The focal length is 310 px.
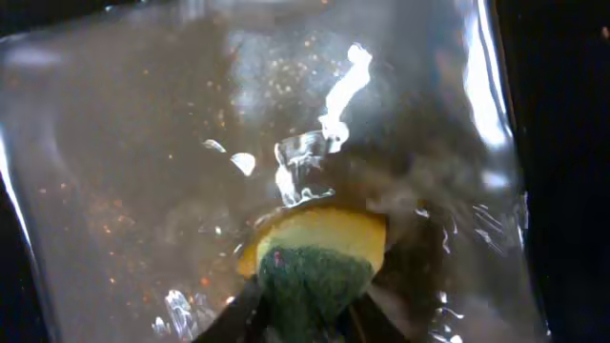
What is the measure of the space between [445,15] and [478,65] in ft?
0.060

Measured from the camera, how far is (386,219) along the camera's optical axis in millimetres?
96

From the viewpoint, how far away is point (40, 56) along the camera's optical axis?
0.111 meters

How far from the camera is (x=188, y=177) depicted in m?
0.107

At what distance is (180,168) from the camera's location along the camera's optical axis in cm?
10.7

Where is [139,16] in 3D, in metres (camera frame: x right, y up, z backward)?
(-0.056, 0.053, -0.105)

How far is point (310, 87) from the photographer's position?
0.327 feet

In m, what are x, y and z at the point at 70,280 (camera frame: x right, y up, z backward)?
(-0.088, -0.042, -0.115)

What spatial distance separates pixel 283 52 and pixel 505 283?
101mm

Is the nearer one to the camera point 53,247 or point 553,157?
point 553,157

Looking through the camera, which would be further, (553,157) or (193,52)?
(193,52)

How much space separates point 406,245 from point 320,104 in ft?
0.171

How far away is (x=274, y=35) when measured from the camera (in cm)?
10.0

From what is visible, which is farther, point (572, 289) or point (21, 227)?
point (21, 227)

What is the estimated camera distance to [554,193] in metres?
0.085

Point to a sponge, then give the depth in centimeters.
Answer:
(319, 250), 7.9 centimeters

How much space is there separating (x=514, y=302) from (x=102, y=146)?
0.147 meters

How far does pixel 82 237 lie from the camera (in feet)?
0.373
